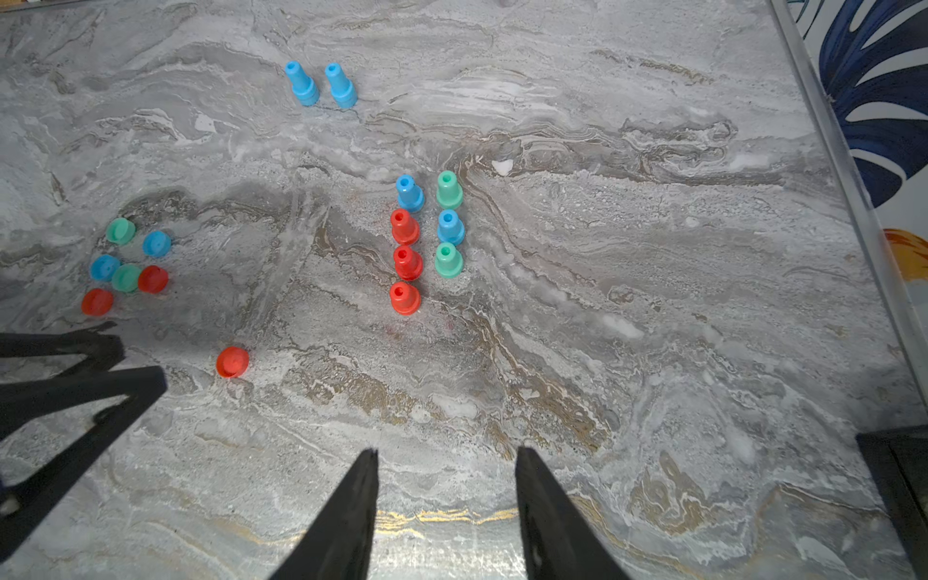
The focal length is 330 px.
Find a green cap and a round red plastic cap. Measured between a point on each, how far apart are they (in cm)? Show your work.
Green cap: at (449, 260), depth ≈ 27.3 cm
Round red plastic cap: at (233, 357), depth ≈ 29.8 cm
Offset across the image ≈ 21.4 cm
Depth offset = 29.8 − 27.3 = 2.5 cm
Distance = √(offset across the image² + depth offset²) = √(21.4² + 2.5²) = 21.5 cm
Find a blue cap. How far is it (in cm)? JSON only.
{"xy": [156, 246], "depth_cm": 34.0}
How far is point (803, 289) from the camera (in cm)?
27.1
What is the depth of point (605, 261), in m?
0.294
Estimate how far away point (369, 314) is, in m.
0.302
